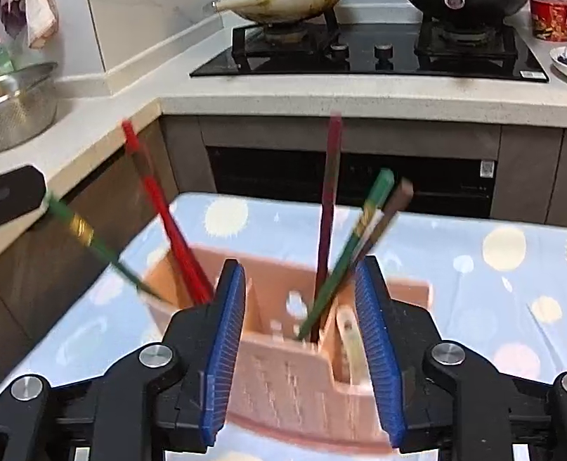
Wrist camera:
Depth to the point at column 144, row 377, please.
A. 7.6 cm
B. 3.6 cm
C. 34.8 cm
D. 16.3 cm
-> A
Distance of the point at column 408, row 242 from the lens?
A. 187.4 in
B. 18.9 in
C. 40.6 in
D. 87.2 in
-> B
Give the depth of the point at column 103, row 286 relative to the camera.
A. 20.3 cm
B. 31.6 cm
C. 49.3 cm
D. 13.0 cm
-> C
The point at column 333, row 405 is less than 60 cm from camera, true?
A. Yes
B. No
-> A
